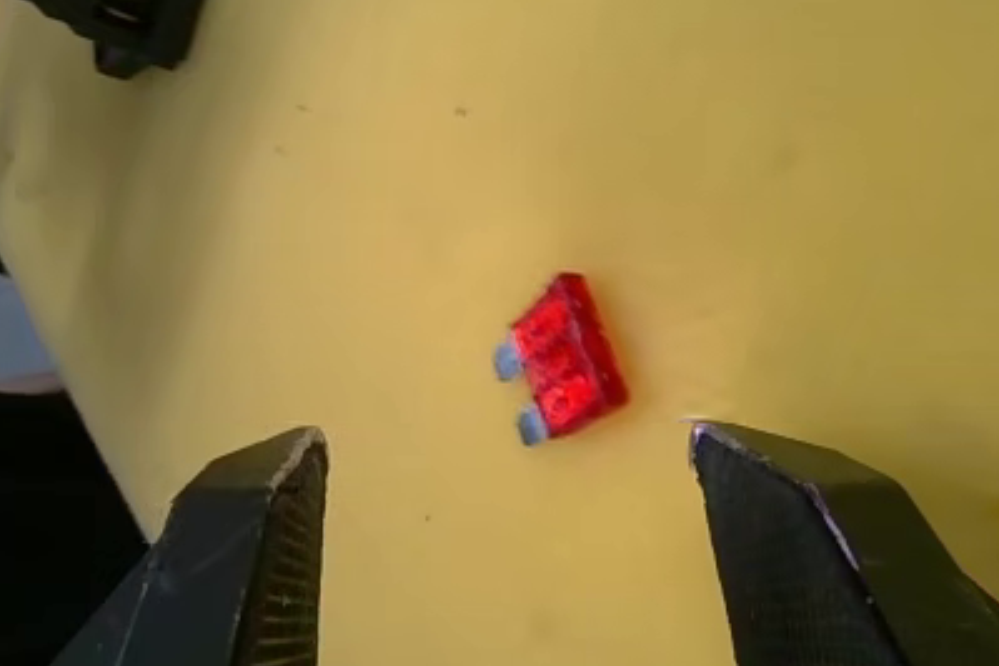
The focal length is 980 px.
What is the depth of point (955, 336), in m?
0.10
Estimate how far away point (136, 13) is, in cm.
20.5
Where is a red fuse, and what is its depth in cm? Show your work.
Pixel: (557, 346)
Edge pixels: (533, 303), (580, 427)
Size in the image = √((580 - 533)² + (427 - 303)²) = 133 px
Physical size ≈ 1.7 cm
Depth = focal length × physical size / size in the image = 980 × 1.7 / 133 = 12.5 cm
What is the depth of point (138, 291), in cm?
23.9
